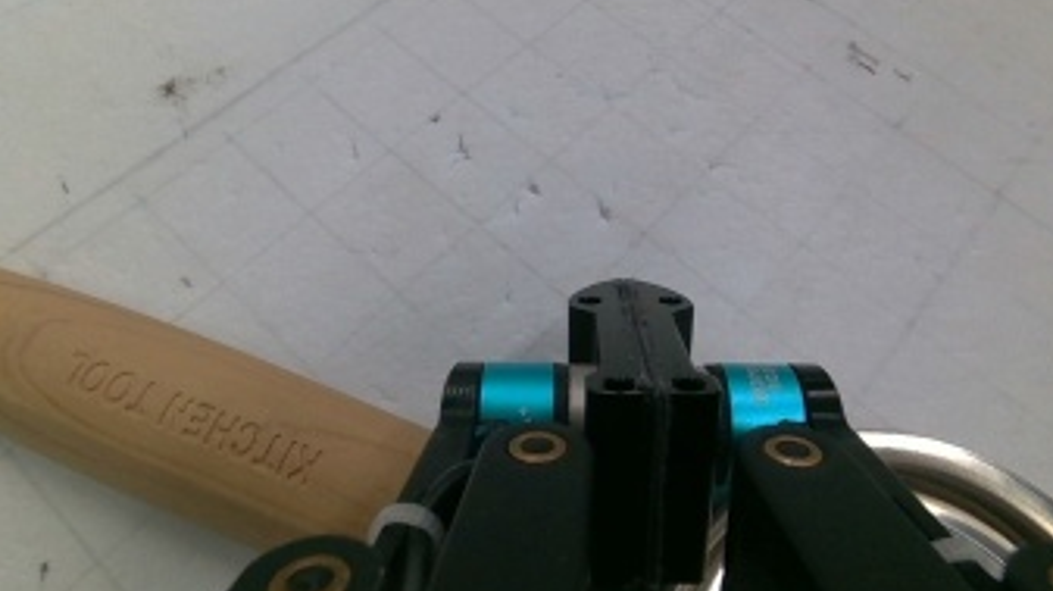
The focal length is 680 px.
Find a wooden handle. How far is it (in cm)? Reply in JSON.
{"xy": [210, 433], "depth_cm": 9.0}
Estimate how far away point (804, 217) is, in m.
0.133
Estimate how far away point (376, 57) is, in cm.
14.2
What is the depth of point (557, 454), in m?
0.069
